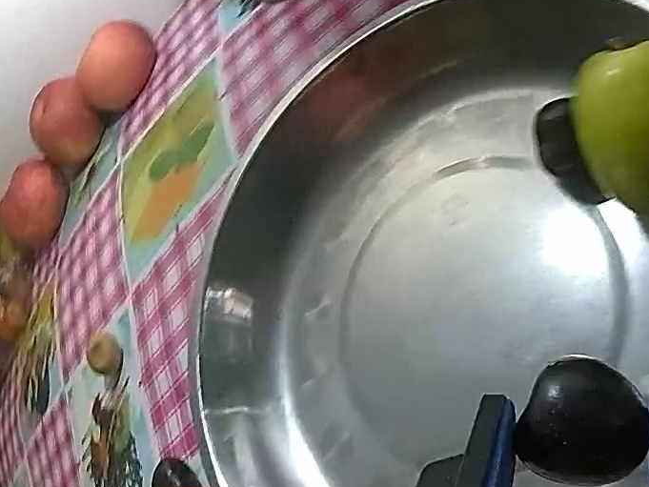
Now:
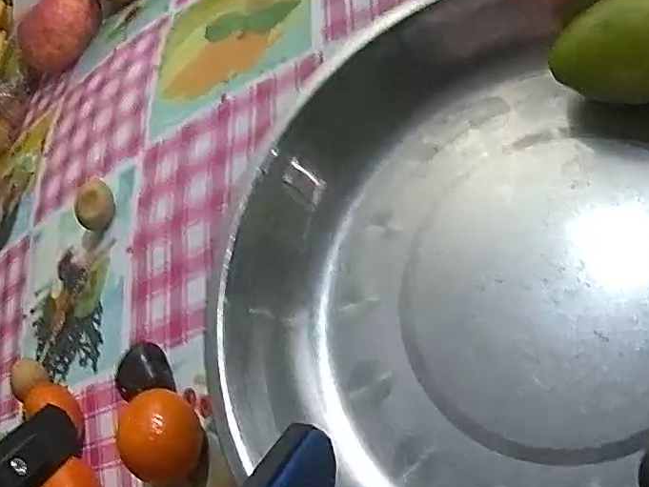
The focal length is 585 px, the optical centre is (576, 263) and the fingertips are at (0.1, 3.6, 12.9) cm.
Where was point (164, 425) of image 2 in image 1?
out of view
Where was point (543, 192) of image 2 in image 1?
[432, 235]
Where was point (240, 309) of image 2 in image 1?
[219, 413]
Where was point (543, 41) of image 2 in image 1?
[401, 97]
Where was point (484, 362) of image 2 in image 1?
[419, 401]
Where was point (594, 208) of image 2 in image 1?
[476, 237]
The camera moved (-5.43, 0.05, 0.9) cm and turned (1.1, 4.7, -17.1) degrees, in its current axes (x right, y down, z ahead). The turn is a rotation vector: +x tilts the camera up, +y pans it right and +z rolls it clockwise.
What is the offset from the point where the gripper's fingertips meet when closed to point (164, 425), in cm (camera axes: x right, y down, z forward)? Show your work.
Same point in image 1: out of view, so can't triangulate
Depth by eye ~ 16.3 cm
Right of the camera ~ -14.5 cm
Down from the camera ~ 5.7 cm
Offset = (right, down, depth) - fingertips = (-14.5, 5.7, 16.3) - (0.1, 3.6, 12.9) = (-14.6, 2.1, 3.4) cm
Would the fingertips close on that exact spot? no
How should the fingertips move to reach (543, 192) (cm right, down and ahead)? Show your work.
Same point in image 1: (432, 235)
Lens distortion: small
With the camera's turn undone = (432, 235) rotated by (-1.1, -4.7, 17.1) degrees = (394, 196)
Shift in x = 394 - 543 = -149 px
Pixels from centre = 394 - 576 = -182 px
Depth = (focal length * move right - pixels from centre * move ahead) / shift = (585 * (-5.43) - (-182) * 0.9) / (-149) = (-3176.55 - (-163.8)) / (-149) = -3012.75 / (-149) = 20.2 cm
Right of the camera = (x - centre x) * depth / focal length = (543 - 576) * 20.2 / 585 = -1.1 cm
Down from the camera = (y - centre y) * depth / focal length = (192 - 263) * 20.2 / 585 = -2.5 cm
Offset = (right, down, depth) - fingertips = (-1.1, -2.5, 20.2) - (0.1, 3.6, 12.9) = (-1.2, -6.1, 7.3) cm
Would the fingertips close on that exact spot? no
